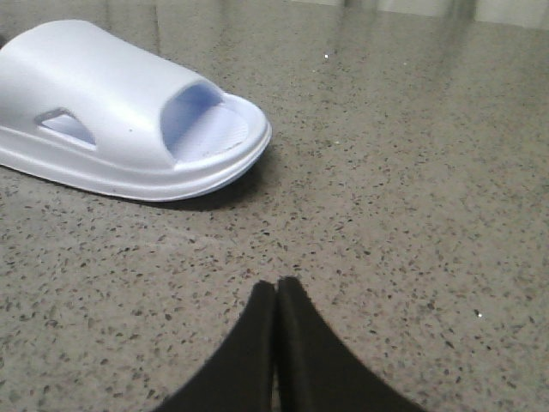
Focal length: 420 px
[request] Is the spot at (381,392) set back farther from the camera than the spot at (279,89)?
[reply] Nope
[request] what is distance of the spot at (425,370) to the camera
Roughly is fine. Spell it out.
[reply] One hundred forty-six millimetres
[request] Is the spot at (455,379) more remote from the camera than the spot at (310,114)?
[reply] Nope
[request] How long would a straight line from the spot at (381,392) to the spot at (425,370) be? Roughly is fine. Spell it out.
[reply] Ninety-three millimetres
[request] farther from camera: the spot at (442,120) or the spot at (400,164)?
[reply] The spot at (442,120)
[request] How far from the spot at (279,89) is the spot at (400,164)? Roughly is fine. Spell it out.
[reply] One hundred twenty-five millimetres
